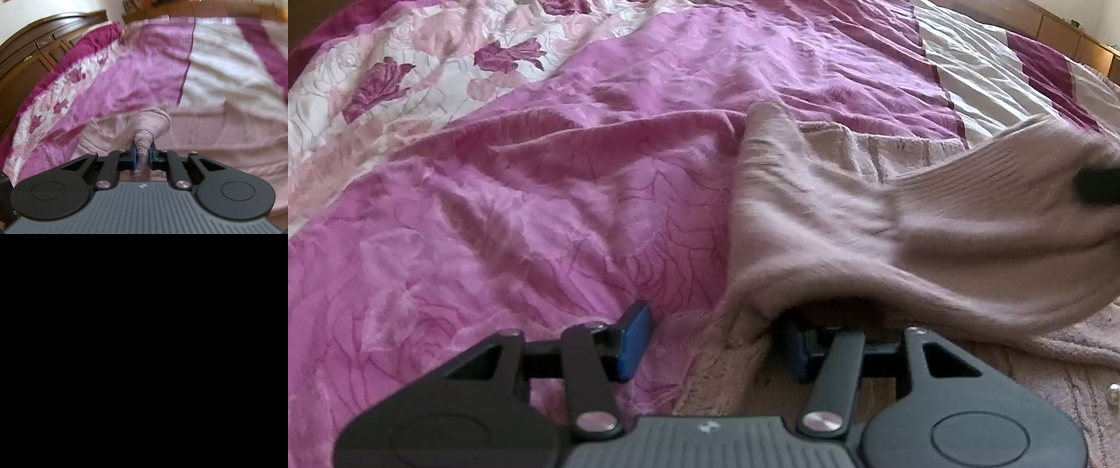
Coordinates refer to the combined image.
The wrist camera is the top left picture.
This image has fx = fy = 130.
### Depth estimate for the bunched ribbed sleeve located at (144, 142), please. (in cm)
12.0

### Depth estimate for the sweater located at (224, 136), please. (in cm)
20.7

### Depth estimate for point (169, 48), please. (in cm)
58.1

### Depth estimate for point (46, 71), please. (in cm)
83.7

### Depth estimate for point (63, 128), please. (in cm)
37.9

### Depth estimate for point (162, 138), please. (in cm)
25.4

